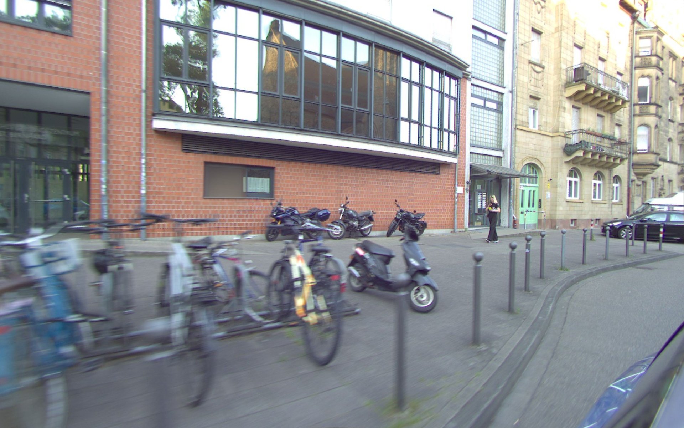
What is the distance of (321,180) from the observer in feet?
41.3

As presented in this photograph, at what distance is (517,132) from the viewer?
61.8ft

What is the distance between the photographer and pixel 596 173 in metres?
23.0

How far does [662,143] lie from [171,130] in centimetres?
3452

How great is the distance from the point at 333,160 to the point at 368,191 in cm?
195

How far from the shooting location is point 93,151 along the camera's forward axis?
9.03m

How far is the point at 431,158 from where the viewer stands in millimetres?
15136

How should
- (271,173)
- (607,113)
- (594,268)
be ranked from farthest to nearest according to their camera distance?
(607,113) > (271,173) > (594,268)

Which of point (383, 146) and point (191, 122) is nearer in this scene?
point (191, 122)

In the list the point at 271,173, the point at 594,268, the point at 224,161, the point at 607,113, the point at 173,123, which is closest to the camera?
the point at 594,268

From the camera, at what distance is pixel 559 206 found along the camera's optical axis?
2059cm

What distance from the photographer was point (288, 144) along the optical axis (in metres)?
12.1

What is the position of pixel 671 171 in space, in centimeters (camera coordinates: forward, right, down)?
(3127, 2956, -325)

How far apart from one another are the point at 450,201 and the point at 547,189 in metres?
8.28

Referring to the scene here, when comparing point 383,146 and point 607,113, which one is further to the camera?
point 607,113

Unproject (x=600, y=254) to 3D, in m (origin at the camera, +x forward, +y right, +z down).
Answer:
(10.73, 7.97, 1.31)

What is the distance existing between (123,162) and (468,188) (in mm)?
14041

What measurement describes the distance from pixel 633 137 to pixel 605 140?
592cm

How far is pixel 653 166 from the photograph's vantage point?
26.9m

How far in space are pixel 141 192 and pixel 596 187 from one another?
26252 mm

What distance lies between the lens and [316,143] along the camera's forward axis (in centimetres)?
1189

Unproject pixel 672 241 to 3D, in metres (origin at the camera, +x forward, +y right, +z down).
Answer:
(15.81, 14.97, 1.37)
